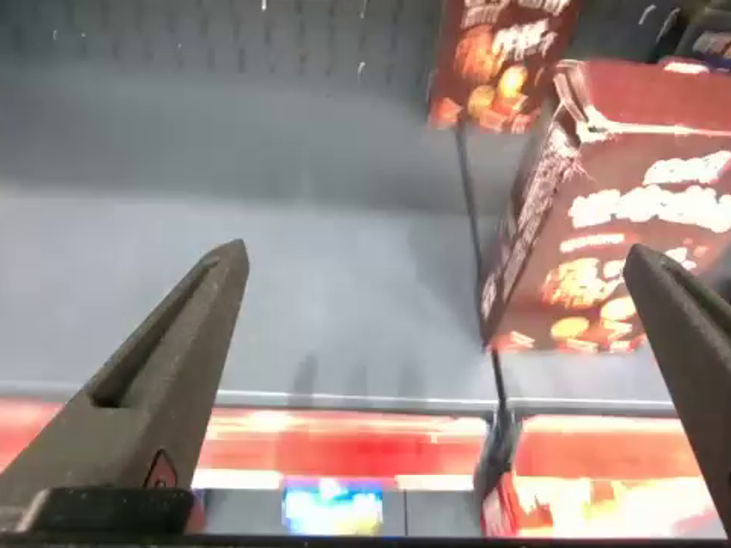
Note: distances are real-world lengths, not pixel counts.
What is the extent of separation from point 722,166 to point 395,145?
0.252m

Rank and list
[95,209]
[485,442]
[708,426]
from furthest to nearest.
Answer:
[95,209], [485,442], [708,426]

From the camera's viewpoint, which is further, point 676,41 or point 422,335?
point 676,41

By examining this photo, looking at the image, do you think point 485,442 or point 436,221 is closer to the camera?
point 485,442

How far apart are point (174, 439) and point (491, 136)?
377 millimetres

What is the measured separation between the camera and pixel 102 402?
3.21 inches

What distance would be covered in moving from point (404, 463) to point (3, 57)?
0.452m

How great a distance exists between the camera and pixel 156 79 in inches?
16.76

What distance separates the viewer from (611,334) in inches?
10.21

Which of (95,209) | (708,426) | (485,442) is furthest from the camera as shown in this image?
(95,209)

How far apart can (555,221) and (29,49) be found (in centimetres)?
45.3

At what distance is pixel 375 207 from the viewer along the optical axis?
347 mm

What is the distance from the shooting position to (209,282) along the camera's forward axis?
4.26 inches

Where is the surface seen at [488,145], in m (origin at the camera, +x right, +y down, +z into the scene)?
(0.100, -0.105, 0.400)

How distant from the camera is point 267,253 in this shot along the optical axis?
316 millimetres

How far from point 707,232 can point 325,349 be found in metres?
0.192

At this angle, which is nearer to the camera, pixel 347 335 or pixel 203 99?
pixel 347 335

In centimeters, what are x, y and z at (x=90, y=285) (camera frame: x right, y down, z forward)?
(-15.5, 0.6, 29.5)

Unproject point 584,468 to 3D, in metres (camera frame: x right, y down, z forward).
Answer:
(0.119, 0.106, 0.263)

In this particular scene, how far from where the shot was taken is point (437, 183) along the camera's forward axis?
0.366 m

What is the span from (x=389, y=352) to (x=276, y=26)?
0.299 meters

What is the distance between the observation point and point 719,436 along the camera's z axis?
0.084 metres

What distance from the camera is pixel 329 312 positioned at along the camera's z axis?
291 millimetres
